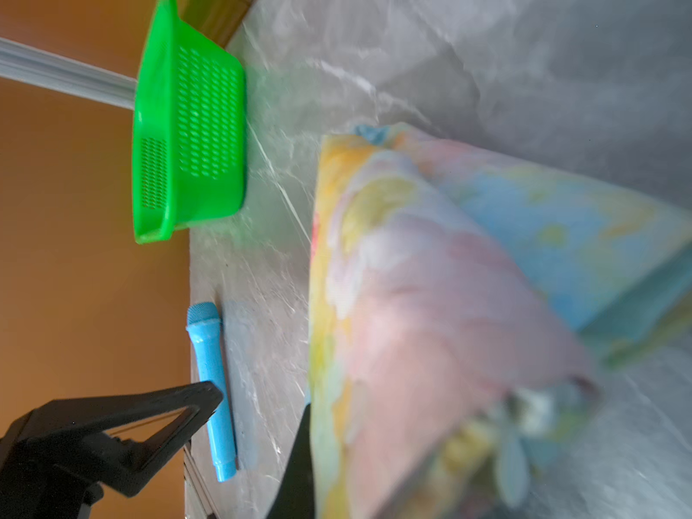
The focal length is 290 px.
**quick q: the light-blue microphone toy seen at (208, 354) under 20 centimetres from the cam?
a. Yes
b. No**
b.

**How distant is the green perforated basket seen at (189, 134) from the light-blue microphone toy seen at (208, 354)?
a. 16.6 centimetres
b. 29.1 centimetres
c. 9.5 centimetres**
b.

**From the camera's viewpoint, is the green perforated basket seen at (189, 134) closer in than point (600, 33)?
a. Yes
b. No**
b.

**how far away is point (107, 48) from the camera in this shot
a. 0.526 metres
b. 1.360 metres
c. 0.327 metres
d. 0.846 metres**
a.

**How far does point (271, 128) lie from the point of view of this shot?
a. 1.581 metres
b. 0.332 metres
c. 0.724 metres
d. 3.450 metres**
b.

